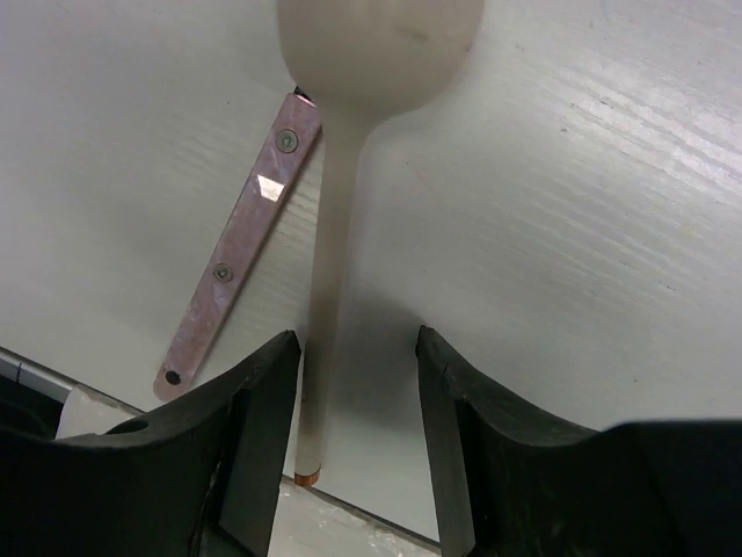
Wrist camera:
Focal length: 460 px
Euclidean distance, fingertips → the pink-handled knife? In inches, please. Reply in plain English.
About 2.0in straight-line.
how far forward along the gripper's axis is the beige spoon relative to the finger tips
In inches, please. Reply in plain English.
Approx. 0.8in.
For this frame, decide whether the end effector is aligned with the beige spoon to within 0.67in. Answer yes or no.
No
